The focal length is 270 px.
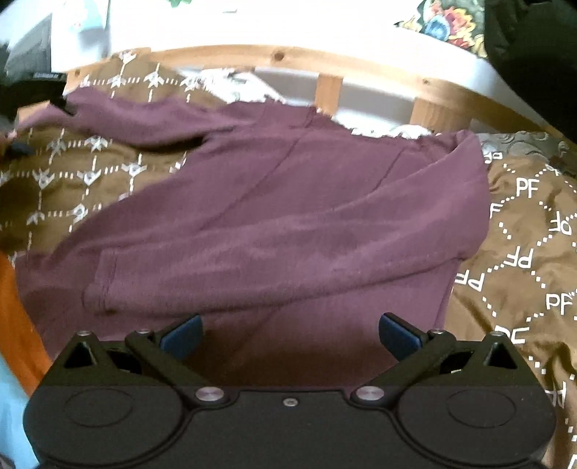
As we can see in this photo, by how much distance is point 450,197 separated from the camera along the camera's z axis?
28.1 cm

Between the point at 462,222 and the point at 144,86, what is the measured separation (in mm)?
537

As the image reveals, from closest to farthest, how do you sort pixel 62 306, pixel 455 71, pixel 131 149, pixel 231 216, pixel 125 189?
1. pixel 62 306
2. pixel 231 216
3. pixel 125 189
4. pixel 131 149
5. pixel 455 71

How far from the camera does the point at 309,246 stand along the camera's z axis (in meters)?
0.24

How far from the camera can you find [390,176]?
0.32 m

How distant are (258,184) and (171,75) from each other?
33.2 cm

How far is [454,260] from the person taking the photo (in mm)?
243

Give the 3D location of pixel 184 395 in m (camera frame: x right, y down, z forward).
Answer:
(-0.025, 0.037, 0.052)

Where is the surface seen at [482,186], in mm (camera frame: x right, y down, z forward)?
(239, -62, 273)

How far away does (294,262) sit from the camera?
0.744ft

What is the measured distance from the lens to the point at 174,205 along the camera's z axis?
29.4 cm

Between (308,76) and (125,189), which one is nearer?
(125,189)

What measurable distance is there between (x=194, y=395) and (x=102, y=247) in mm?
258

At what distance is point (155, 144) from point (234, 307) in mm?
289

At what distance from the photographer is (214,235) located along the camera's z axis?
26.4 cm

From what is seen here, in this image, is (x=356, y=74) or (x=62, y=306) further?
(x=356, y=74)

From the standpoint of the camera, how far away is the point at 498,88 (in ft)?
1.30

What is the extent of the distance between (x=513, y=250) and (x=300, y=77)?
0.49 m

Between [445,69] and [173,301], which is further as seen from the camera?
[445,69]

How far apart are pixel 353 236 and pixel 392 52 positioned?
17.56 inches

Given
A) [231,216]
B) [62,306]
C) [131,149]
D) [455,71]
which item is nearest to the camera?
[62,306]

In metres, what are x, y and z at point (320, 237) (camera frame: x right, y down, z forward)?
(0.029, 0.003, 0.253)

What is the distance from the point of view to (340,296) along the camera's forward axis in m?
0.22
